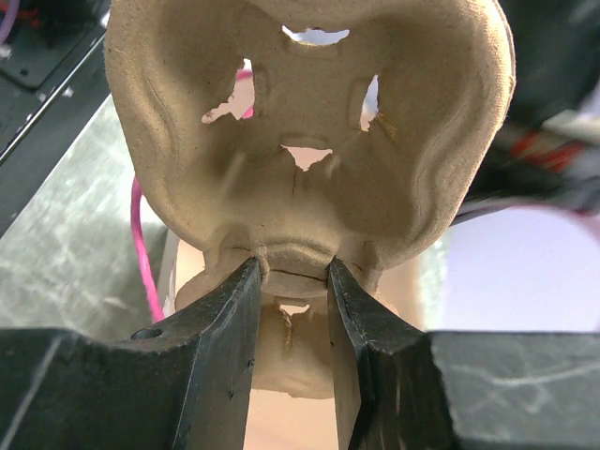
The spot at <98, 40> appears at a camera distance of 41cm.
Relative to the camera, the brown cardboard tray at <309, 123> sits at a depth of 14cm.
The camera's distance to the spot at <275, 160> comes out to 15cm.
